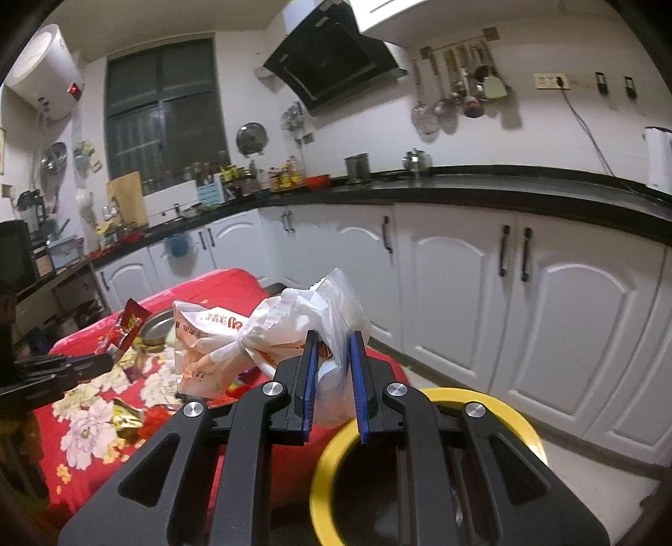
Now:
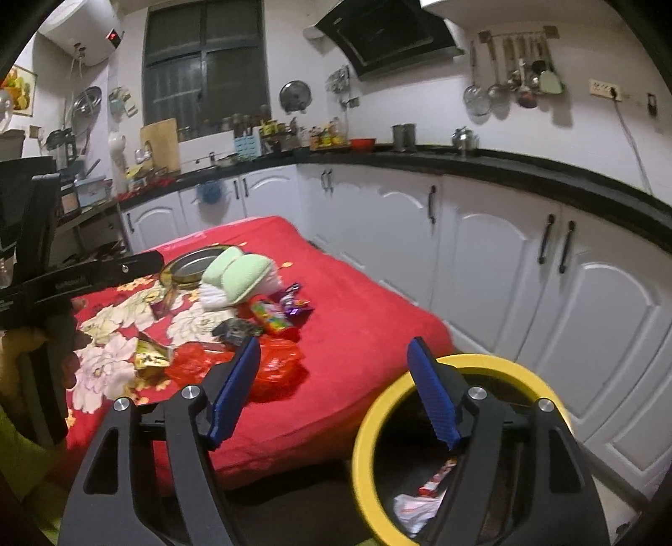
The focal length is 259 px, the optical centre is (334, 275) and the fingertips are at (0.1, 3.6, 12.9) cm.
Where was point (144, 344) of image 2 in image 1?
[118, 408]
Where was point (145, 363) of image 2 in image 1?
[122, 425]
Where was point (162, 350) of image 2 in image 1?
[135, 413]
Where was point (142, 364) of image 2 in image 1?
[119, 426]
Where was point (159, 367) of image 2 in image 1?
[134, 428]
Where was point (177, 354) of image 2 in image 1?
[146, 416]
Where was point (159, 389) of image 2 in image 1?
[137, 447]
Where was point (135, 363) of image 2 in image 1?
[114, 424]
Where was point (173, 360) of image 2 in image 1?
[144, 422]
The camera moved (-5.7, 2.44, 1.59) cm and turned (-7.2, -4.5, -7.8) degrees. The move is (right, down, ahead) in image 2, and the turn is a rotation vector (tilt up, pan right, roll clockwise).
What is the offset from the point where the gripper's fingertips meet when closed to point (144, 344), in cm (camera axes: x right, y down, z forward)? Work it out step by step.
Match in image 1: (118, 408)
Lens distortion: too large to triangulate
Depth by eye ≈ 24.2 cm
Right of the camera ≈ -23.0 cm
Down from the camera ≈ 8.3 cm
From the fingertips = (right, down, depth) − fingertips = (-23.0, 8.3, 24.2) − (0.1, 3.6, 12.9) = (-23.1, 4.7, 11.3) cm
Between the fingers? no
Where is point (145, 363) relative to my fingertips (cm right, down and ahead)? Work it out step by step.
Match in image 1: (122, 425)
Lens distortion: too large to triangulate
Depth by eye ≈ 22.7 cm
Right of the camera ≈ -21.9 cm
Down from the camera ≈ 10.2 cm
From the fingertips = (right, down, depth) − fingertips = (-21.9, 10.2, 22.7) − (0.1, 3.6, 12.9) = (-22.0, 6.6, 9.8) cm
Between the fingers? no
